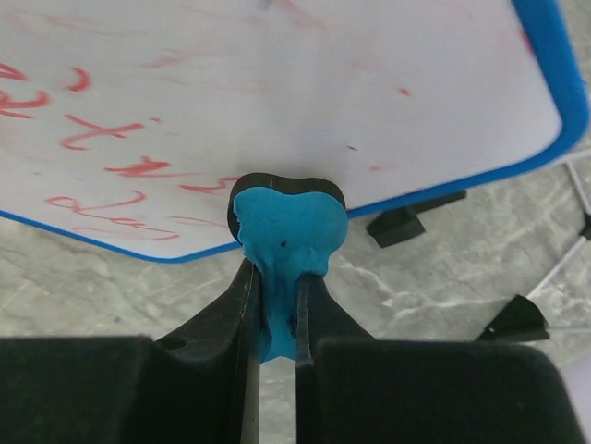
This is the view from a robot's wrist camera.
Input: I want to know how far the point at (488, 205) is from the point at (419, 274). [centimetres]
Output: 7.6
Input: Please compare the point at (355, 170) and the point at (240, 388) and say which is nearer to the camera.
Output: point at (240, 388)
Input: Estimate the camera's range to the point at (419, 274). [centimetres]
Output: 29.9
Input: How far is the point at (240, 388) to the point at (94, 302)? [centimetres]
Output: 18.0
Input: Quick one: depth of the point at (285, 174)? [centimetres]
Output: 12.9
Input: Give me the range from the camera to the point at (488, 205). [centimetres]
Output: 30.6
